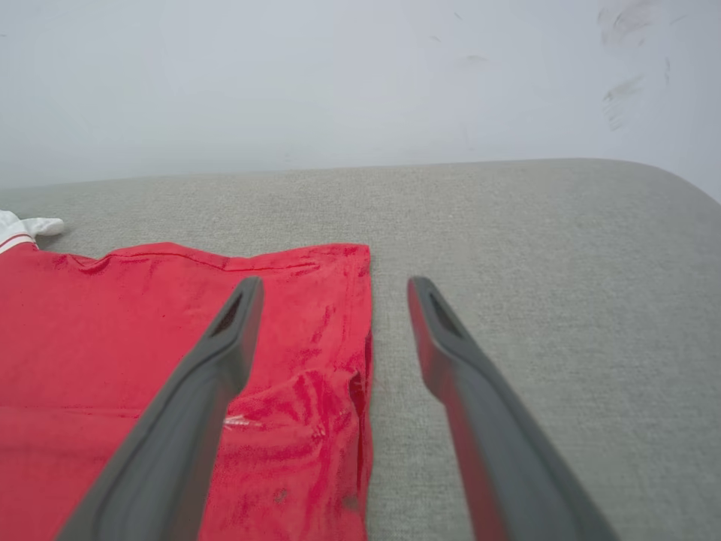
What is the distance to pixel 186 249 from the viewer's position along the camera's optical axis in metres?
0.267

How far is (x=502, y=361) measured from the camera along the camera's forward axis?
0.214 metres

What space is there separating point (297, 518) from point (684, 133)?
710 mm

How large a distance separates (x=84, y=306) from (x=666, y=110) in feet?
2.407

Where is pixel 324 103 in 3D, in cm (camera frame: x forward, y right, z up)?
(52.4, -5.2, 24.2)

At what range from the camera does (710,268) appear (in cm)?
27.1

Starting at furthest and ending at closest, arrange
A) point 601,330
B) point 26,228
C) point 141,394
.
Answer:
point 26,228 → point 601,330 → point 141,394

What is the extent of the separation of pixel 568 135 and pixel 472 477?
612mm

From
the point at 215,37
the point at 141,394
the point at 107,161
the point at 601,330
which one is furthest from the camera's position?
the point at 107,161

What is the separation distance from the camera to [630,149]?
567 mm

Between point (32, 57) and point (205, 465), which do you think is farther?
point (32, 57)

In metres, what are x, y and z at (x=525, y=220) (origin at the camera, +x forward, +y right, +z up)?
(0.315, 0.137, 0.042)

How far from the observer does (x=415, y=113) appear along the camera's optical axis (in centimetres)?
53.4

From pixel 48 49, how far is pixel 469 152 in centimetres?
63.2

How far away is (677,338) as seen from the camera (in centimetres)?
22.6

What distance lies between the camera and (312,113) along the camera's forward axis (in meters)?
0.532

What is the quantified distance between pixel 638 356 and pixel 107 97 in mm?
688

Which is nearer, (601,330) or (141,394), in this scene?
(141,394)

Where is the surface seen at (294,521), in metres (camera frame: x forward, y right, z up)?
(0.150, -0.028, -0.105)

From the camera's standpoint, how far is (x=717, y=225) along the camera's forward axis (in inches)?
12.44

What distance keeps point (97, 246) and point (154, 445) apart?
319mm

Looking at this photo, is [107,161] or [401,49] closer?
[401,49]

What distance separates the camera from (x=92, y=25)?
449mm
